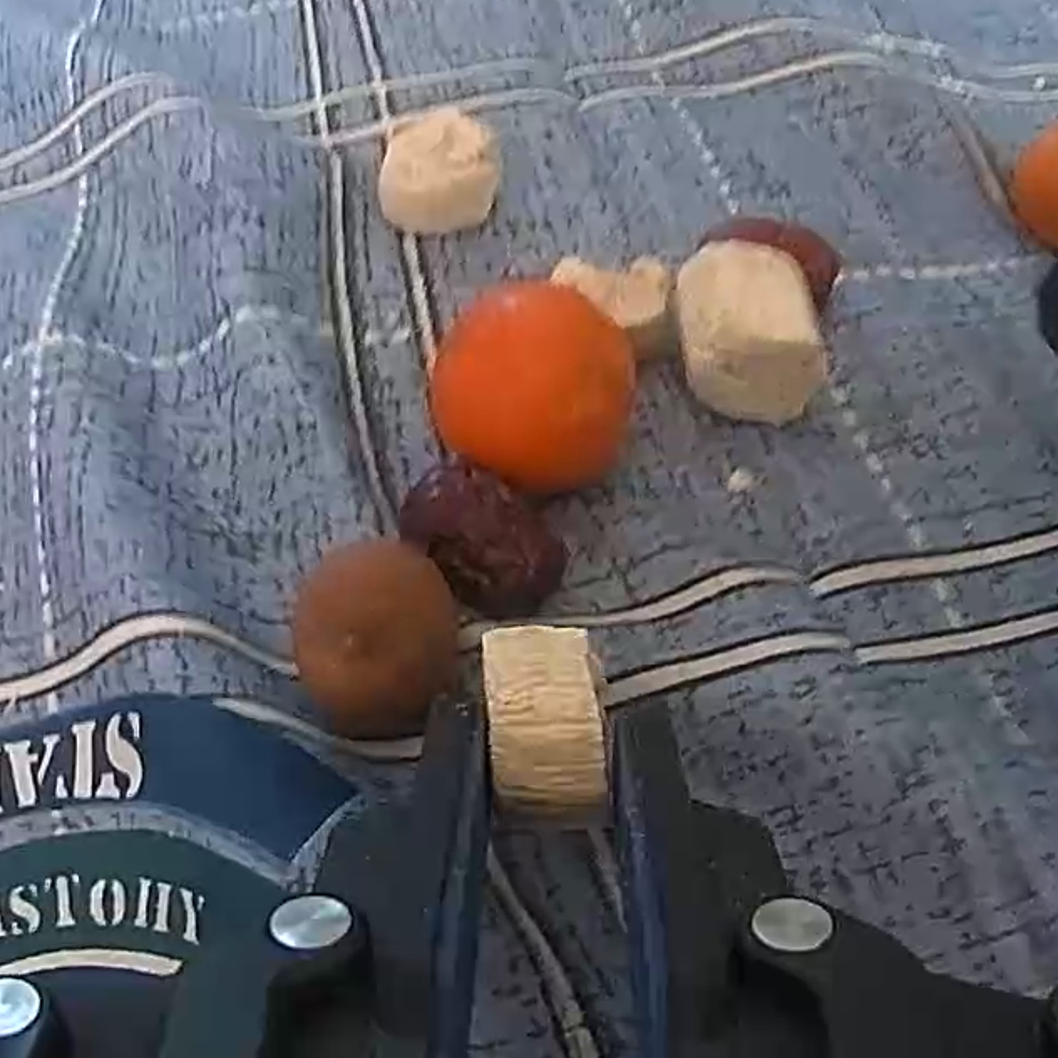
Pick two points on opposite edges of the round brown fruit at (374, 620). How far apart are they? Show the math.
Real span: about 2.7 cm
Edges: (374, 539), (374, 735)
Apparent span = 735 - 539 = 196 px
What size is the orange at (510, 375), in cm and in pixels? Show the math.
Real span: about 3.1 cm
Edges: (438, 350), (629, 418)
Apparent span = sqrt((629 - 438)^2 + (418 - 350)^2) = 203 px
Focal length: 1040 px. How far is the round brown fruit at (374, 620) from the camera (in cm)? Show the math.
Depth = focal length * real span / apparent span = 1040 * 2.7 / 196 = 14.3 cm
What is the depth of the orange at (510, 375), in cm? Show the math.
Depth = focal length * real span / apparent span = 1040 * 3.1 / 203 = 15.9 cm
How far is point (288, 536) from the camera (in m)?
0.161
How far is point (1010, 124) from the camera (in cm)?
24.5
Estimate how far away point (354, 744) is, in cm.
13.6
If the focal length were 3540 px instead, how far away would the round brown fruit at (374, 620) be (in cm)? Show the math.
Depth = focal length * real span / apparent span = 3540 * 2.7 / 196 = 48.8 cm
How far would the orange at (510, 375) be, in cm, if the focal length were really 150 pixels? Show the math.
Depth = focal length * real span / apparent span = 150 * 3.1 / 203 = 2.3 cm
